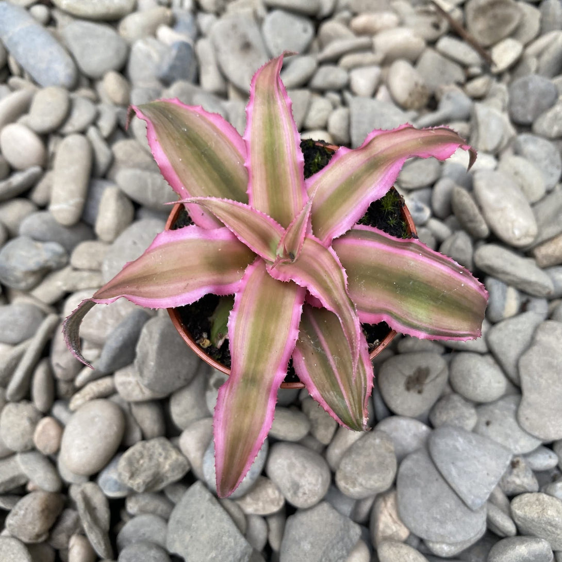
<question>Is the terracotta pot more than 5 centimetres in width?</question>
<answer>yes</answer>
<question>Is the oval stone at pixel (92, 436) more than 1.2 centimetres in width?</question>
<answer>yes</answer>
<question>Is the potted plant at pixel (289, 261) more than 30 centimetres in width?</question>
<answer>no</answer>
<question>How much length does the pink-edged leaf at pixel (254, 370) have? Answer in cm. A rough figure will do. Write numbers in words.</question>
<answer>seven centimetres</answer>
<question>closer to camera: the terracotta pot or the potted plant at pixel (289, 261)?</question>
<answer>the potted plant</answer>
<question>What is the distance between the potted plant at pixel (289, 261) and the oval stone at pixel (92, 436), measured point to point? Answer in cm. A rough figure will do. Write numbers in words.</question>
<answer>thirteen centimetres</answer>
